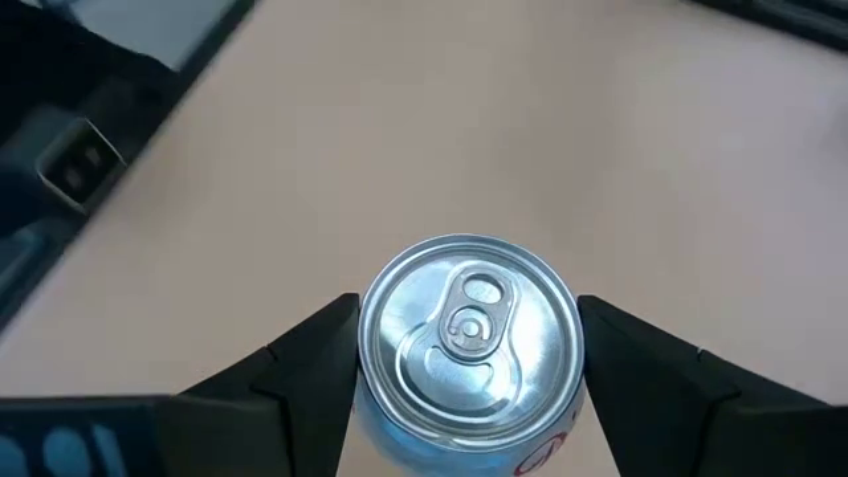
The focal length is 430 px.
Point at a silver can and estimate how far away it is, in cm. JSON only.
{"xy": [472, 390], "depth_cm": 9.4}
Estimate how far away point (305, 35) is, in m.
0.382
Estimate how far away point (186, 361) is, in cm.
25.2
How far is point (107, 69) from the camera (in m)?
0.332
